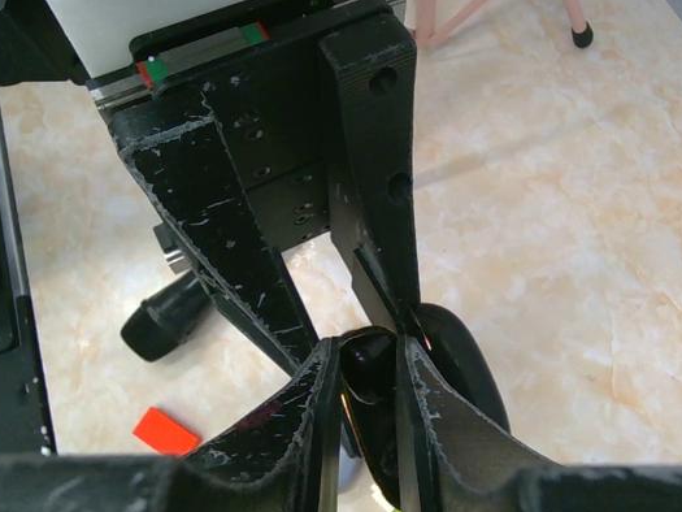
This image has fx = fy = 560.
Taking the surface at 321,439 as the reference, the black earbud @ 365,361 is farther away by 6 centimetres.
Looking at the surface at 61,174 and the surface at 172,146, the one further back is the surface at 61,174.
The distance between the camera and the surface at 98,189 comes out to 57 centimetres.
The depth gap between the surface at 146,113 and the farther surface at 276,176 is 5 centimetres.
The distance between the lens and the surface at 315,85 is 14 centimetres.
